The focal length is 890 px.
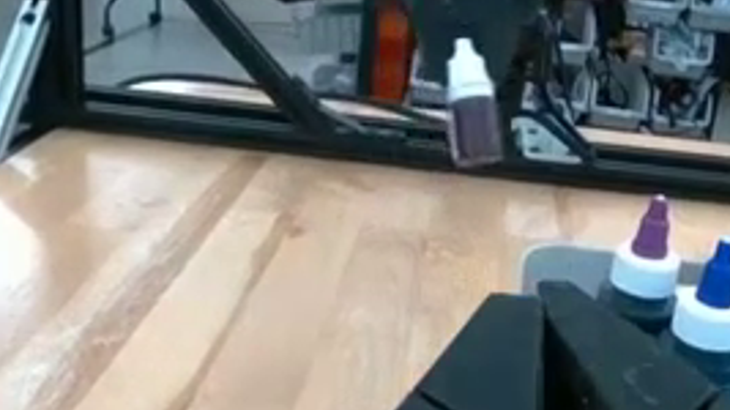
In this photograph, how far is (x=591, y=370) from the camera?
0.080 metres

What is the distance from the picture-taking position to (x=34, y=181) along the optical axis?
2.143 ft

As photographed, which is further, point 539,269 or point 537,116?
point 537,116

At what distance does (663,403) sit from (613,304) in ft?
0.986

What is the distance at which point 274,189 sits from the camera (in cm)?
66.8

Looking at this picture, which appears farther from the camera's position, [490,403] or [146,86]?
[146,86]

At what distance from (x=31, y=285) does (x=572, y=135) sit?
1.428ft

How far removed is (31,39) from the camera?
2.329 ft

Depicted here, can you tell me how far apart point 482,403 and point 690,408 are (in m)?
0.017

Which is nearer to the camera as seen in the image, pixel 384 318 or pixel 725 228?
pixel 384 318

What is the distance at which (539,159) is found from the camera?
724mm

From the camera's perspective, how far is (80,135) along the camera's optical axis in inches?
29.47

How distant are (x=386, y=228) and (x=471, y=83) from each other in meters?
0.289

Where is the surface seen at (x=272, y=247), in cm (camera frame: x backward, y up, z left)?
(-57.7, -2.6, 5.8)

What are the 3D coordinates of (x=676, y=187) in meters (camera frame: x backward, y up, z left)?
(-0.712, 0.015, -0.260)

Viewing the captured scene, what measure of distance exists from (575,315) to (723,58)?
7.555ft

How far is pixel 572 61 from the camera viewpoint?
2.265 m

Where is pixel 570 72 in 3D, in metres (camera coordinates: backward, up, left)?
(-2.285, 0.351, -0.546)

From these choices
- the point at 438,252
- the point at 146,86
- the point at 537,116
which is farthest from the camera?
the point at 146,86

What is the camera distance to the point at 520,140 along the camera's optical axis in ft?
2.456

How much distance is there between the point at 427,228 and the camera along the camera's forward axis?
24.46 inches

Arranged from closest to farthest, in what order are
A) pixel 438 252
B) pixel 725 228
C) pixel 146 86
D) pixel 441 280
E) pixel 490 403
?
pixel 490 403 → pixel 441 280 → pixel 438 252 → pixel 725 228 → pixel 146 86

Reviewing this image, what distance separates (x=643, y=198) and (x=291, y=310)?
1.125 feet
